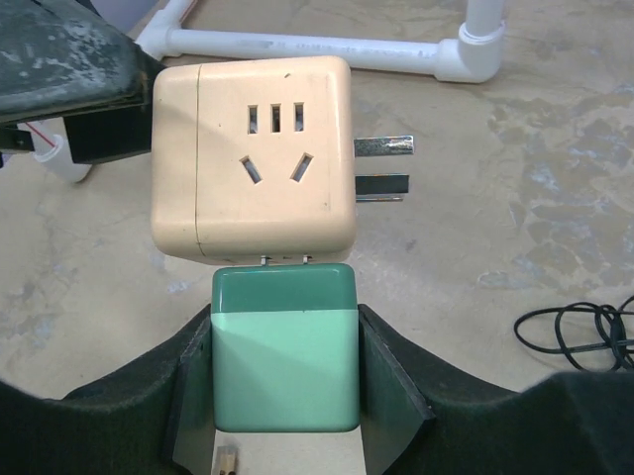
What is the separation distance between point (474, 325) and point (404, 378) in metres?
0.22

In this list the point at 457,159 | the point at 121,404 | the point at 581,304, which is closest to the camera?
the point at 121,404

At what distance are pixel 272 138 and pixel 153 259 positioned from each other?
0.971 ft

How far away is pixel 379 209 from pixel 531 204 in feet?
0.35

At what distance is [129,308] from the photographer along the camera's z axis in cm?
35.7

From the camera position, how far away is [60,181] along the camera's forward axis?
1.491 feet

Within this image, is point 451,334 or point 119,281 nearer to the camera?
point 451,334

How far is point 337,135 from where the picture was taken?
11.5 cm

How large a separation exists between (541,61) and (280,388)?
376 millimetres

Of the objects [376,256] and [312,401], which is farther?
[376,256]

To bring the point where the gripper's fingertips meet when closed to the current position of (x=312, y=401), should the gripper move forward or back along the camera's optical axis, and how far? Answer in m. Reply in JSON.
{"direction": "back", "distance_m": 0.035}

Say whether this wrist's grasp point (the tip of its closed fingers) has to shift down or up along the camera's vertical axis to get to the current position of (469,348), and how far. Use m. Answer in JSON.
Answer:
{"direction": "down", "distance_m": 0.043}

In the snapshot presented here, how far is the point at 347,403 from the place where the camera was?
0.372 ft

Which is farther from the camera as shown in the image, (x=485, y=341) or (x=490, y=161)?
(x=490, y=161)

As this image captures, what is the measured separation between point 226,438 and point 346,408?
0.21 metres

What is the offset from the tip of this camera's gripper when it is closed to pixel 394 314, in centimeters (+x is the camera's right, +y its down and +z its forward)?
(6.3, 2.5, 15.4)

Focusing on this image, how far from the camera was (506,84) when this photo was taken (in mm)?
369

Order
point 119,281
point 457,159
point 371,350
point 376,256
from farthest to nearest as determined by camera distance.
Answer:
point 119,281
point 457,159
point 376,256
point 371,350

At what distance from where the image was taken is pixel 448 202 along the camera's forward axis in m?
0.33

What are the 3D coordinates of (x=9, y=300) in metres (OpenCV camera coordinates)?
(-0.296, 0.061, 0.394)

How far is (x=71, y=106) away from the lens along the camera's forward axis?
87mm

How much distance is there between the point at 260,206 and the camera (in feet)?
0.37

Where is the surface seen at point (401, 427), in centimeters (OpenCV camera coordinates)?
(1.6, 3.7, 8.2)

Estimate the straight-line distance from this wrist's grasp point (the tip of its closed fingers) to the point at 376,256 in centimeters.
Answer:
18.6

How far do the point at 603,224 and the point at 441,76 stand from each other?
0.571ft

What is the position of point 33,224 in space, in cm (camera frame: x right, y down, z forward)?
(-29.9, -1.4, 43.4)

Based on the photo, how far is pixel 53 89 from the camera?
0.09m
